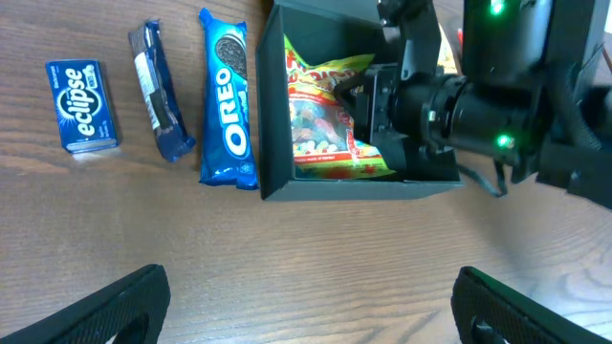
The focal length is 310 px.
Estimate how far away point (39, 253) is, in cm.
23.8
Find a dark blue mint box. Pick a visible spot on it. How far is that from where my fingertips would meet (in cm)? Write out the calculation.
Where the fingertips would meet: at (305, 282), depth ~ 9.5 cm
Dark blue mint box: at (83, 111), depth ~ 25.7 cm
Ahead = object depth - fingertip depth = 25.7 - 9.5 = 16.2 cm
Right of the fingertips ~ -18.7 cm
Down from the fingertips ~ -8.5 cm
Total distance = sqrt(ahead**2 + right**2 + down**2) = sqrt(16.2**2 + (-18.7)**2 + (-8.5)**2) = 26.2 cm
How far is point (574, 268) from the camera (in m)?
0.49
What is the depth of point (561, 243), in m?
0.50
